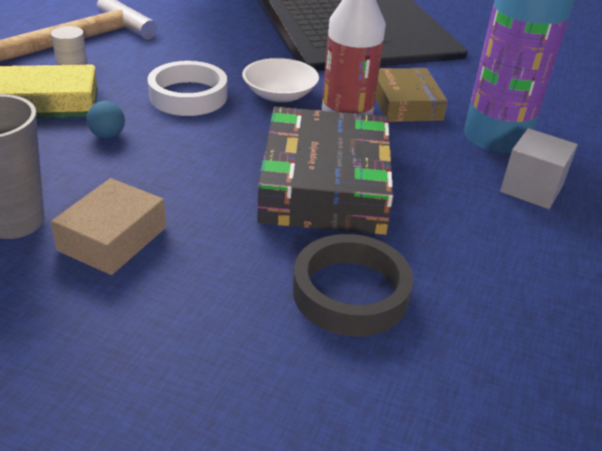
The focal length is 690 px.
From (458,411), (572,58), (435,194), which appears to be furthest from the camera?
(572,58)

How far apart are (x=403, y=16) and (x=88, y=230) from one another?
25.79 inches

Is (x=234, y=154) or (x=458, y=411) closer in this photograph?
(x=458, y=411)

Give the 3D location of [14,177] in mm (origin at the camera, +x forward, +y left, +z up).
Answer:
(568, 236, 40)

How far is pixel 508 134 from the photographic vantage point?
0.76 m

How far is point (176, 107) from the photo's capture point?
78.8 centimetres

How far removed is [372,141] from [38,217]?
324 millimetres

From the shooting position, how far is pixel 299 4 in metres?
1.05

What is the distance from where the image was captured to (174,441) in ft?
1.50

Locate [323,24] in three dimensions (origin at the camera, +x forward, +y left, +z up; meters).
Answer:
(0.993, -0.032, 0.289)

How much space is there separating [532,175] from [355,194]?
192 mm

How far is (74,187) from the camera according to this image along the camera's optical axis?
67.3 centimetres

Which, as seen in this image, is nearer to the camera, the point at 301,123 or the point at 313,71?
the point at 301,123

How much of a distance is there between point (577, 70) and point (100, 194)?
68.1 centimetres

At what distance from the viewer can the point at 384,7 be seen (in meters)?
1.06

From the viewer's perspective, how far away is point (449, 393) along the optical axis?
0.50 metres

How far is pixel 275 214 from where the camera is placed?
63.7cm
